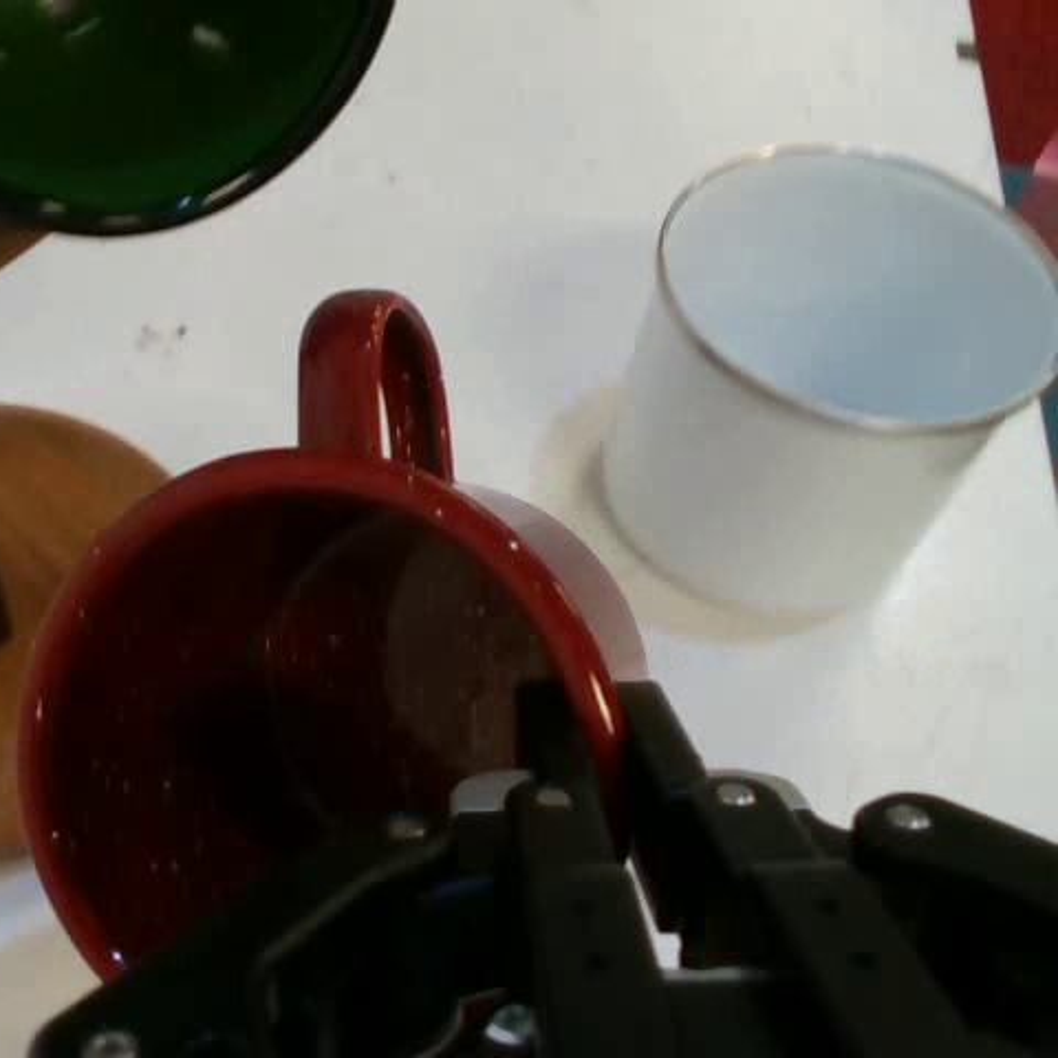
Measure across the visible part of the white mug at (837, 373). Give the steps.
True size ≈ 13.3 cm
Edge pixels: (770, 611), (899, 157)
Apparent size = √((899 − 770)² + (611 − 157)²) = 472 px
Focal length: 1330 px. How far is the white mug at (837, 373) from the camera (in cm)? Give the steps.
Distance from the camera = focal length × true size / apparent size = 1330 × 13.3 / 472 = 37.5 cm
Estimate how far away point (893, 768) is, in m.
0.382
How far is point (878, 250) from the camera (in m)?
0.369
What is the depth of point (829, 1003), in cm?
9.8
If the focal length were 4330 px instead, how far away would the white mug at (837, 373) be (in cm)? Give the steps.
Distance from the camera = focal length × true size / apparent size = 4330 × 13.3 / 472 = 122.0 cm
